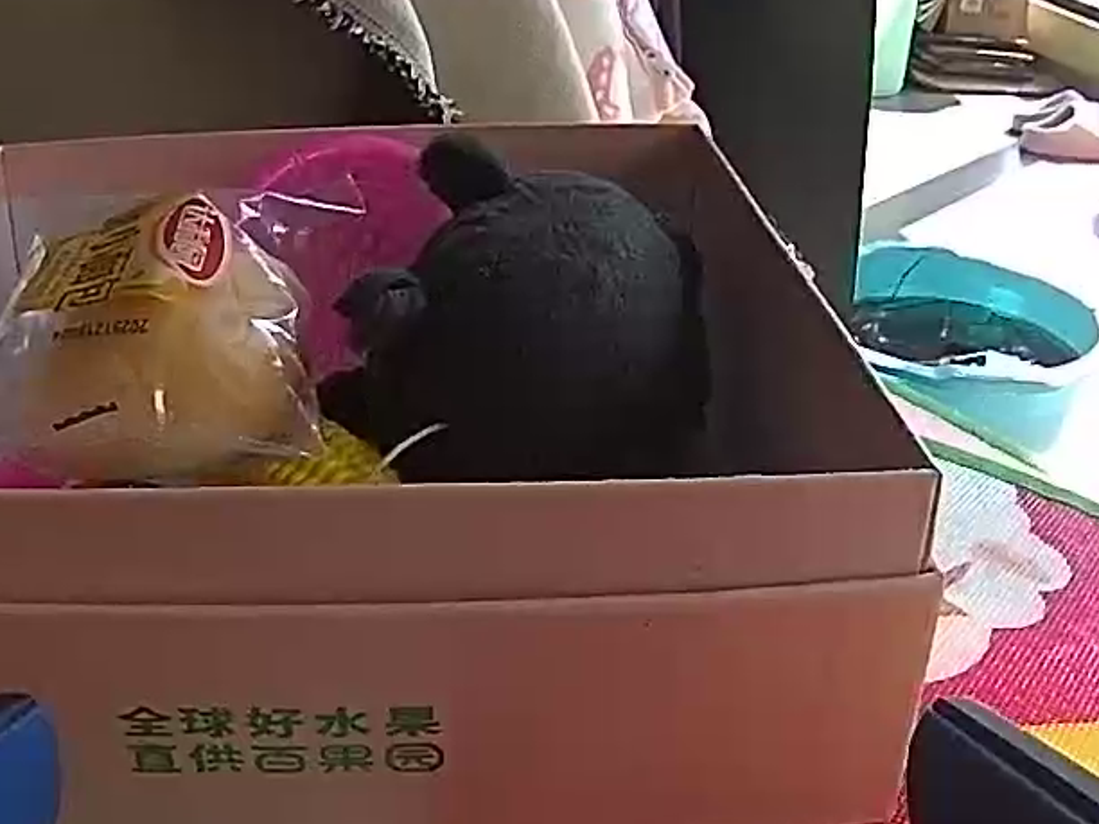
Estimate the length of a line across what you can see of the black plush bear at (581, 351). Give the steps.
Actual size ≈ 7.6 cm
Edges: (354, 282), (706, 389)
Size in pixels = √((706 − 354)² + (389 − 282)²) = 368 px
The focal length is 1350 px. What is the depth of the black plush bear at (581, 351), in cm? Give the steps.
Depth = focal length × actual size ÷ size in pixels = 1350 × 7.6 ÷ 368 = 27.9 cm
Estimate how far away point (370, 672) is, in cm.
19.0
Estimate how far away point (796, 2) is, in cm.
105.4
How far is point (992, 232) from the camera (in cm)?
212.4
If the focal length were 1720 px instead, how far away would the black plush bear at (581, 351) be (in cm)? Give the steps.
Depth = focal length × actual size ÷ size in pixels = 1720 × 7.6 ÷ 368 = 35.5 cm
